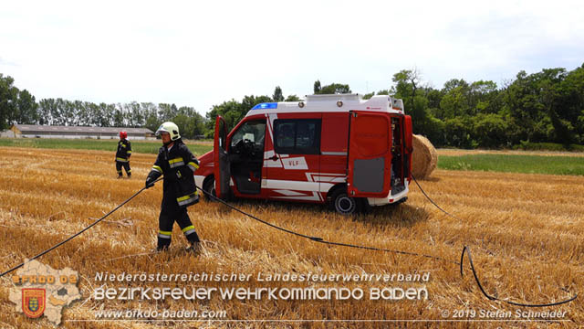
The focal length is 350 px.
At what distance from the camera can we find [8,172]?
1231 cm

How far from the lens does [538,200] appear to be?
9.07 meters

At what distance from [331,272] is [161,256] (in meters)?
2.12

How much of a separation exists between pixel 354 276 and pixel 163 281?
82.8 inches

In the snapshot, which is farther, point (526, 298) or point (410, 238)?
point (410, 238)

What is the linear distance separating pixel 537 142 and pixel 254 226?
179 feet

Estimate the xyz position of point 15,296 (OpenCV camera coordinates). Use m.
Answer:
(-2.78, 1.32, 3.56)

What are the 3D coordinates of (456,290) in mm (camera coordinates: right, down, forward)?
(1718, 1309, 3697)

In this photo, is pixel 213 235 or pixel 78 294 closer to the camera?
pixel 78 294

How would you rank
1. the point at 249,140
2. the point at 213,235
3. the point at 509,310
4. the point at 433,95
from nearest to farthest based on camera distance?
1. the point at 509,310
2. the point at 213,235
3. the point at 249,140
4. the point at 433,95

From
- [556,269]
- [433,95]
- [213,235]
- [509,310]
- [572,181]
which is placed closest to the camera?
[509,310]

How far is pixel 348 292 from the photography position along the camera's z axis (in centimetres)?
358

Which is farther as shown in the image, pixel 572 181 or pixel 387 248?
pixel 572 181

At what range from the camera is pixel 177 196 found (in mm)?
4648

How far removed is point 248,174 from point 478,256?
16.2 ft

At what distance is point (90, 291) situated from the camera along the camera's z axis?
371 cm

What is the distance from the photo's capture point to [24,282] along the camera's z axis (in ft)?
12.8

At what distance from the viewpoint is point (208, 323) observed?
3.21m

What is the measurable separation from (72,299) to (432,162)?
1152cm

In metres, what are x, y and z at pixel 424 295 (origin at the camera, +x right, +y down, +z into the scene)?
(1.34, 1.33, 3.59)

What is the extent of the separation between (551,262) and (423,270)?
1922 mm

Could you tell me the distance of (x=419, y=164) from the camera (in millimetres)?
12641

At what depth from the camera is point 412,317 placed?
3256 millimetres
